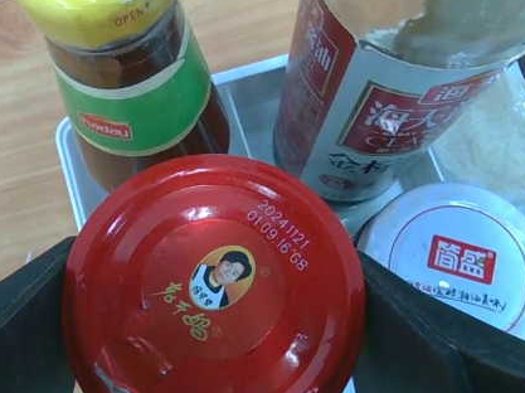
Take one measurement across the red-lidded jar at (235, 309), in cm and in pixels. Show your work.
Actual size ≈ 6.4 cm
Edge pixels: (63, 309), (363, 309)
Size in pixels = 363 - 63 = 300 px
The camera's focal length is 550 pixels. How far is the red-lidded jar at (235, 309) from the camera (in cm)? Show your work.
Depth = focal length * actual size / size in pixels = 550 * 6.4 / 300 = 11.7 cm
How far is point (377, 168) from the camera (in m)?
0.201
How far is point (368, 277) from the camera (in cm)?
12.2
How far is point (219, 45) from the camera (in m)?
0.305
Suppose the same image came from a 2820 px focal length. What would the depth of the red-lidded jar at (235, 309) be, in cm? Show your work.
Depth = focal length * actual size / size in pixels = 2820 * 6.4 / 300 = 60.2 cm
